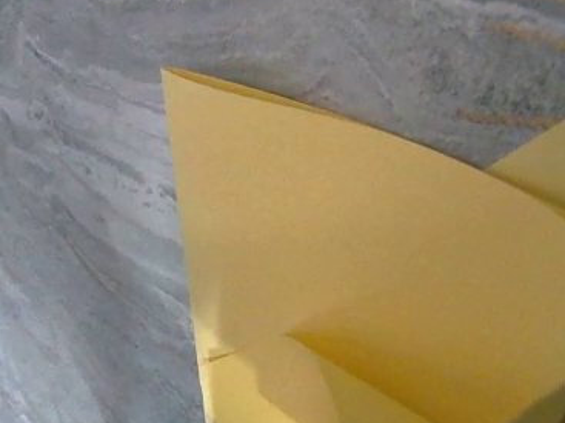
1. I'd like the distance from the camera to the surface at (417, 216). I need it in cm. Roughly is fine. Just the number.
7
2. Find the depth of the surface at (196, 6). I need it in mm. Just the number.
93
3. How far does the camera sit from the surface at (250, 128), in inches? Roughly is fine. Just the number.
4
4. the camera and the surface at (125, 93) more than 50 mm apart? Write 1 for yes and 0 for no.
1
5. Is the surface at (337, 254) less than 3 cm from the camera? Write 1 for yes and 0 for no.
0
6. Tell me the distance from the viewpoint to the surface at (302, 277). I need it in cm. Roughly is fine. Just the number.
9
